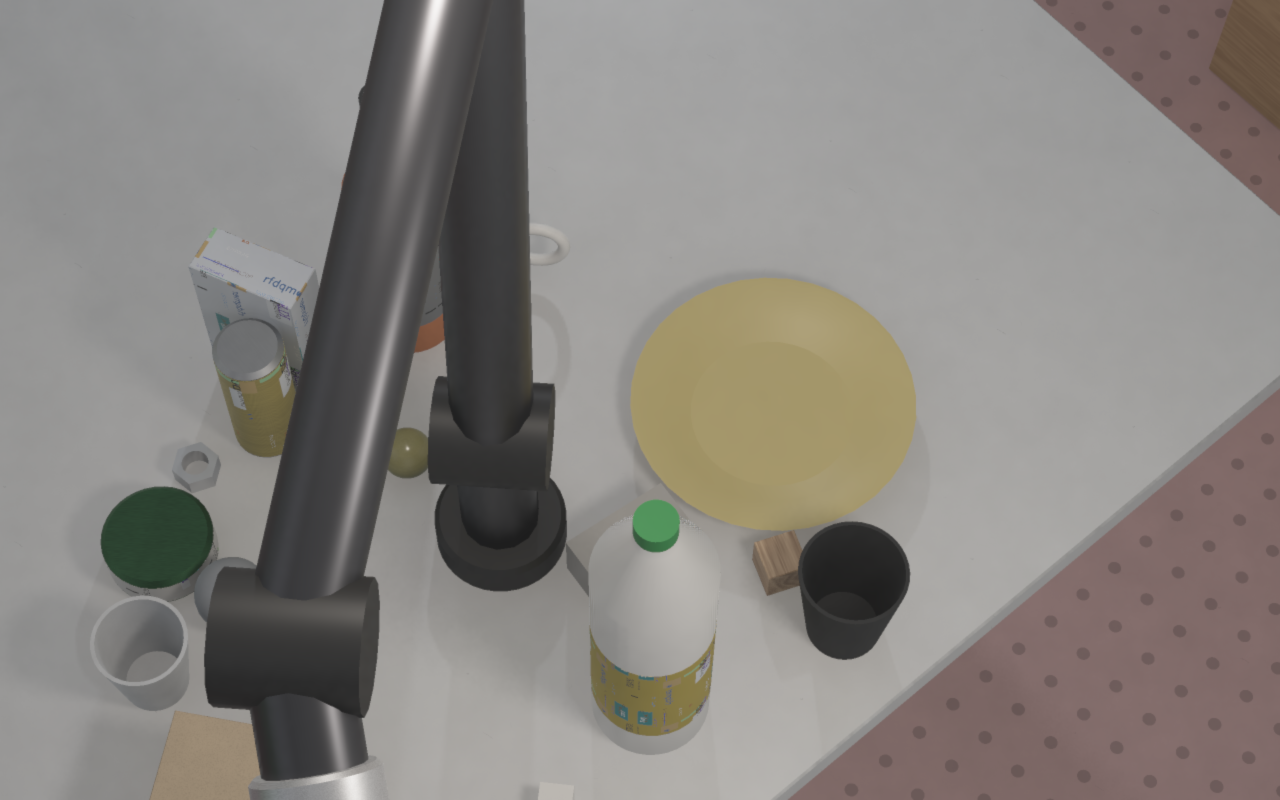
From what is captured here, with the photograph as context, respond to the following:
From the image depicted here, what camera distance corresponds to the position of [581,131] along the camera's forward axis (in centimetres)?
210.4

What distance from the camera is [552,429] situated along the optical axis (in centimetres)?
179.5

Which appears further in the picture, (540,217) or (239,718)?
(540,217)

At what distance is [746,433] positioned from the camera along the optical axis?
77.43 inches

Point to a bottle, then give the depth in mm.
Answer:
[652, 629], 1639 mm

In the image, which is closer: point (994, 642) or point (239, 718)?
point (239, 718)

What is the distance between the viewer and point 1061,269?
6.707ft

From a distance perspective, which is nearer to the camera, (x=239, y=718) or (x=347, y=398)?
(x=347, y=398)

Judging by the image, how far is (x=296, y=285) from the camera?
1.838 m

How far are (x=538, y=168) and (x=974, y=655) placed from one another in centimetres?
88.1

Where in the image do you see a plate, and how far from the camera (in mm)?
[773,404], 1979 mm

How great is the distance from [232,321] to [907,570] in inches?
21.26

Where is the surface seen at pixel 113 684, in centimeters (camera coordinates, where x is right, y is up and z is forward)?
(-38.0, -20.5, 180.8)

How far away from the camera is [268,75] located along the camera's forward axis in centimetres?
212.8

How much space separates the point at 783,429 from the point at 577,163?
300 mm

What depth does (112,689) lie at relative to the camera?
6.123 feet

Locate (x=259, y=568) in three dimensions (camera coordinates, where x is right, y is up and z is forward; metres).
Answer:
(-0.205, -0.091, 1.352)

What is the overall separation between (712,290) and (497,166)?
50.8 cm

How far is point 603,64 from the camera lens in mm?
2136
